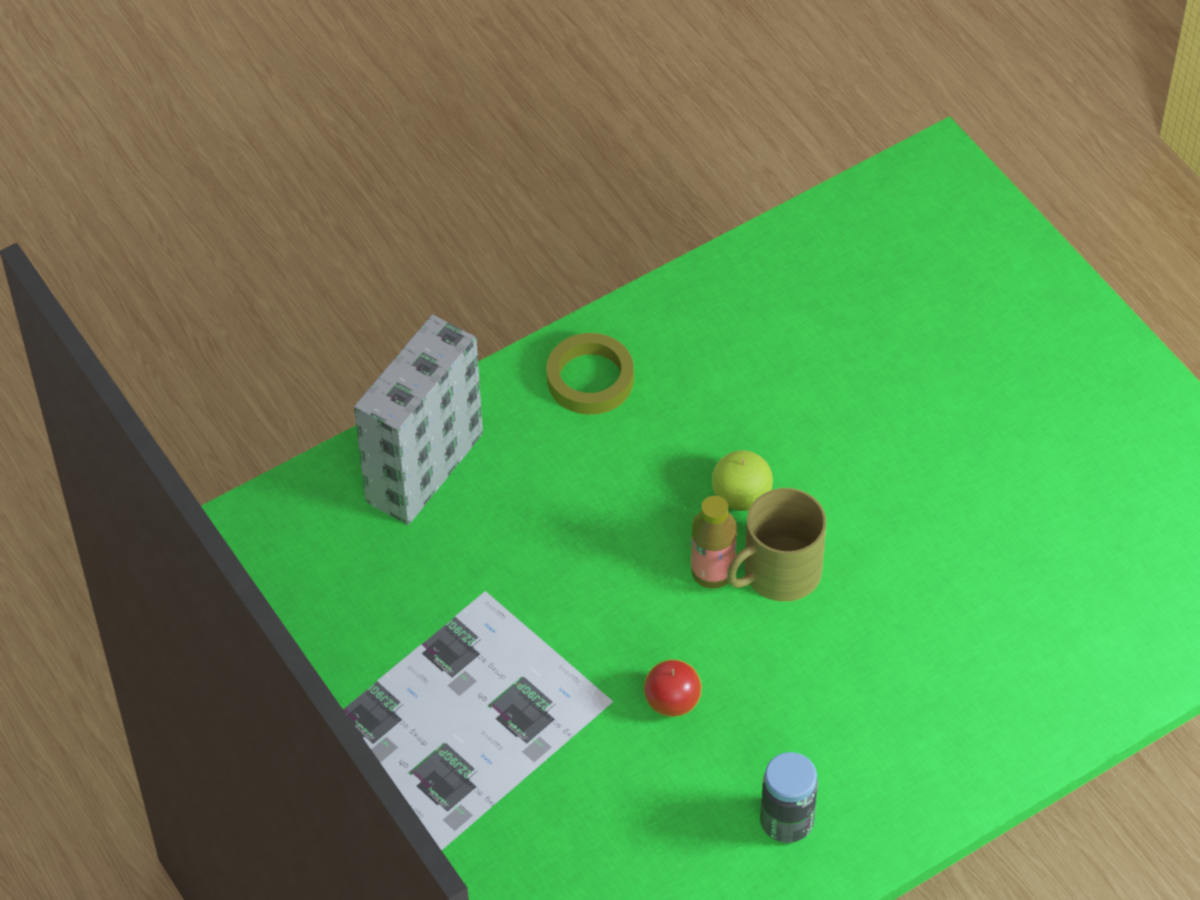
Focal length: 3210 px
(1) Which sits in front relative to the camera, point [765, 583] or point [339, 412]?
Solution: point [765, 583]
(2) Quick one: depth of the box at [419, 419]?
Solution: 367 cm
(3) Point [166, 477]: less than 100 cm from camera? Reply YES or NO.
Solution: NO
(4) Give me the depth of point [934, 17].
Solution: 525 cm
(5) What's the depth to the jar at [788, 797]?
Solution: 345 cm
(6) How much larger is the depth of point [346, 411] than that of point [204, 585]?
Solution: 164 cm
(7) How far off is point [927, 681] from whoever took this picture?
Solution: 366 cm
